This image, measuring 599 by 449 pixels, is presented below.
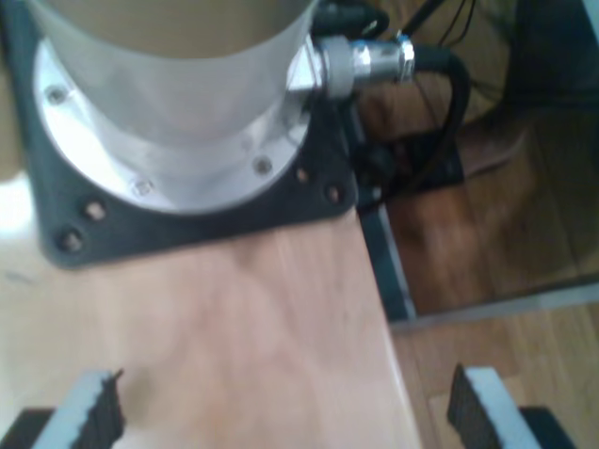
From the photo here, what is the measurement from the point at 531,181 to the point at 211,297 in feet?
3.512

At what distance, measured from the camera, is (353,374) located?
272mm

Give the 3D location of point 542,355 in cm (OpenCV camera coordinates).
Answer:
(46.9, 25.2, 111.4)

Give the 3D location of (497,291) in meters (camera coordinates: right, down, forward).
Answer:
(0.390, 0.131, 1.134)

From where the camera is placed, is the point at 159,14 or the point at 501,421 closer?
the point at 501,421

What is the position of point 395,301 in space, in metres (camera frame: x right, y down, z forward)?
(0.179, 0.144, 1.073)

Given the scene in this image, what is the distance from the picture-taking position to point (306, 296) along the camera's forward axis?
0.907 feet

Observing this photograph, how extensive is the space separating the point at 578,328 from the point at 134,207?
1101mm

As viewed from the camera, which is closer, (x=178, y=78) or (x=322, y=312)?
(x=178, y=78)

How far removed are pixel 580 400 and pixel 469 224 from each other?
1.297ft

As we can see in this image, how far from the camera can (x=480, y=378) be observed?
0.116m

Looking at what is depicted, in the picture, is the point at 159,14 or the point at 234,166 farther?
the point at 234,166

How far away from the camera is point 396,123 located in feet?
3.981

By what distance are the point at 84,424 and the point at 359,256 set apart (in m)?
0.191

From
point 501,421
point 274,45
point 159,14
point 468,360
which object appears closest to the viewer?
point 501,421

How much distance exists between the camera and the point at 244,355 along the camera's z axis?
0.874 ft

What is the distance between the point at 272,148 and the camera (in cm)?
23.6

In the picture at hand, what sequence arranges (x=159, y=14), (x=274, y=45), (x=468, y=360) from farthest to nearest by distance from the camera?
(x=468, y=360) → (x=274, y=45) → (x=159, y=14)

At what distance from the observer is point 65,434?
0.340 feet

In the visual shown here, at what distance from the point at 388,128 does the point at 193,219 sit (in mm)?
999

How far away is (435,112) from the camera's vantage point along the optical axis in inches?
48.53

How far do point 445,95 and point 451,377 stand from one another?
588mm

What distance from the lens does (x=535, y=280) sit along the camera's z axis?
115.3 cm
